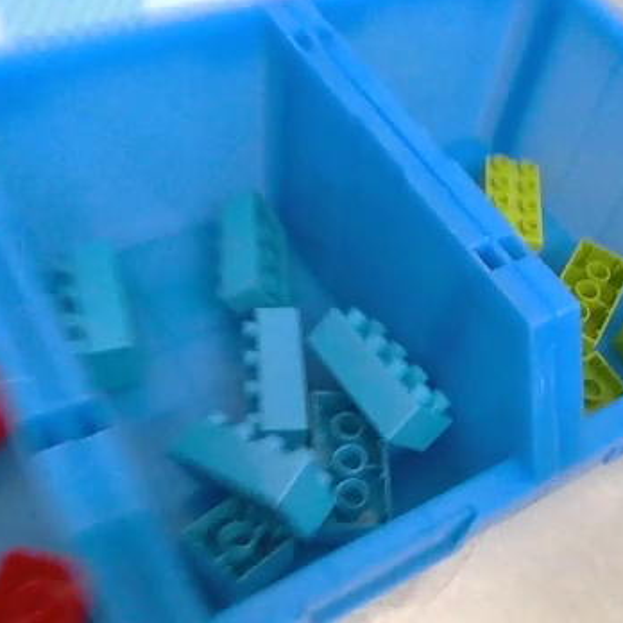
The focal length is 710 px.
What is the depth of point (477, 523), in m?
0.261
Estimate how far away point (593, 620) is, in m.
0.299
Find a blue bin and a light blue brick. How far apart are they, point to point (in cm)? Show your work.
Blue bin: pixel (341, 104), depth: about 28.1 cm
Light blue brick: pixel (255, 466), depth: about 26.5 cm
Offset in the image plane: about 14.7 cm
Depth offset = 28.1 - 26.5 = 1.6 cm
Straight-line distance = sqrt(offset in the image plane^2 + depth offset^2) = sqrt(14.7^2 + 1.6^2) = 14.8 cm
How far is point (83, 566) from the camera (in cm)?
18.1
